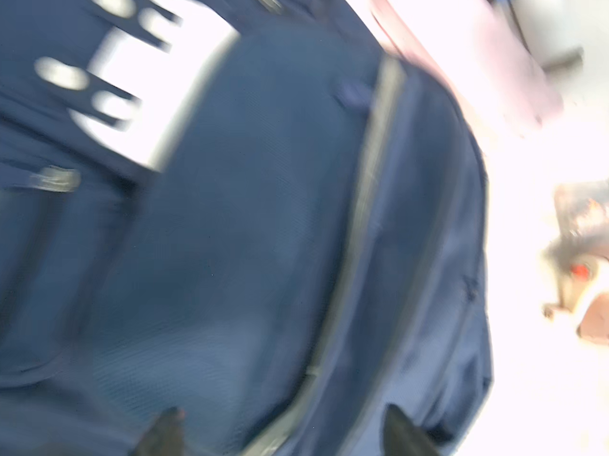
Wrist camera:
For alignment with the zipper at pixel (54, 180), what lateral step should the arm take?
left by 12.3 cm
How far forward of the tool tip is the zipper at pixel (54, 180), along the tool axis?
11.3 cm
